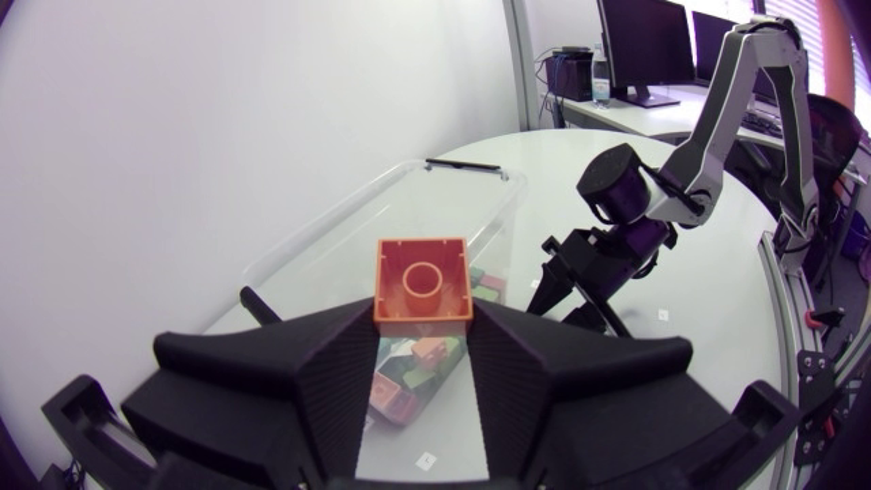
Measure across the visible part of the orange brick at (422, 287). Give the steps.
Physical size ~ 3.3 cm
Endpoints: (422, 238), (422, 334)
Apparent size = 334 - 238 = 96 px
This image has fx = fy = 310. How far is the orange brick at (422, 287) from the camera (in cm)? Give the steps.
Distance from the camera = focal length * physical size / apparent size = 310 * 3.3 / 96 = 10.7 cm
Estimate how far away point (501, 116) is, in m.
1.275
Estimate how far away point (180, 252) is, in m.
0.417
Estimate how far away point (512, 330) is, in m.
0.062
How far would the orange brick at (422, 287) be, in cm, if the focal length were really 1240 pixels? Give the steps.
Distance from the camera = focal length * physical size / apparent size = 1240 * 3.3 / 96 = 42.6 cm
